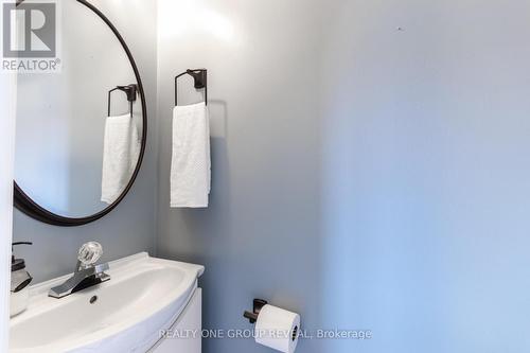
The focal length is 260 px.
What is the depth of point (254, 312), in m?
1.10
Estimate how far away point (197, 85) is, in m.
1.25
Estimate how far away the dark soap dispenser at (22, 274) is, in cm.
76.1
